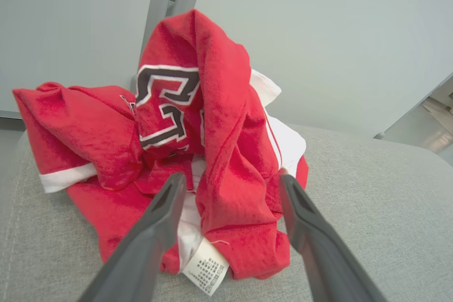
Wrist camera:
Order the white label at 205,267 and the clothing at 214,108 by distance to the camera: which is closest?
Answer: clothing
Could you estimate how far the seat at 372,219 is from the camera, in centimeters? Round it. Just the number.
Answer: 32
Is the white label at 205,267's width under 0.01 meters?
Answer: No.
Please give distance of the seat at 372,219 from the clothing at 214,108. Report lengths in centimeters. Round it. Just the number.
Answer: 31
